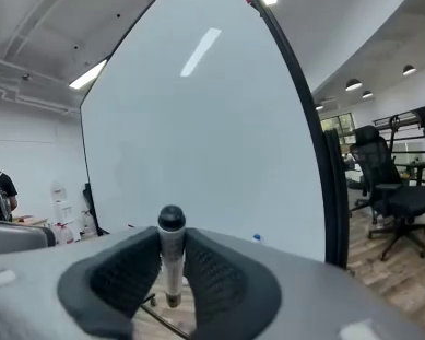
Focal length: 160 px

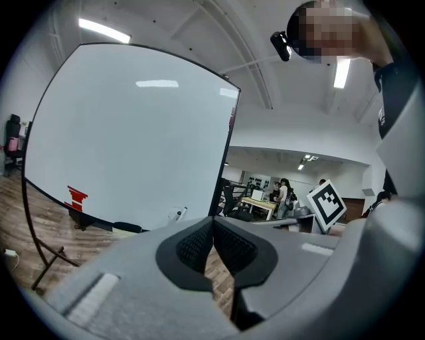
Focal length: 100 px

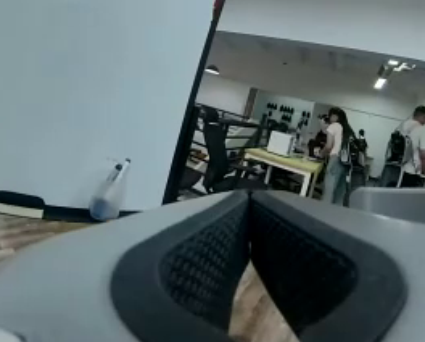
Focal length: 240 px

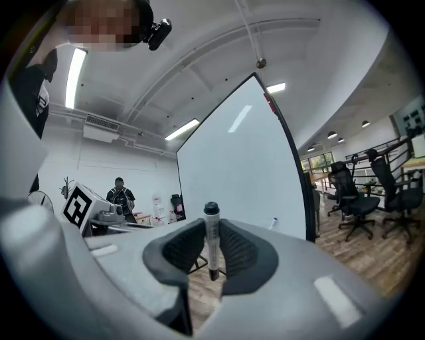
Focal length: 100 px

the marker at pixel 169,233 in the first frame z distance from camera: 10 cm.
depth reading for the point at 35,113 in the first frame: 212 cm.
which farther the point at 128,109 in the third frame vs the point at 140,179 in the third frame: The point at 140,179 in the third frame.
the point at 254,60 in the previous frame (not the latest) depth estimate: 421 cm.
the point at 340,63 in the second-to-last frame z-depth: 375 cm.
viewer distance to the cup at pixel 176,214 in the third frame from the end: 40 cm.
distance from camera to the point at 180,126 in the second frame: 40 cm.
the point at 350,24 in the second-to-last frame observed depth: 211 cm.
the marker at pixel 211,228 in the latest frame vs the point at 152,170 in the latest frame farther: The point at 152,170 in the latest frame.
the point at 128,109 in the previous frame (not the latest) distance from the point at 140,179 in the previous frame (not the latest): 19 cm.
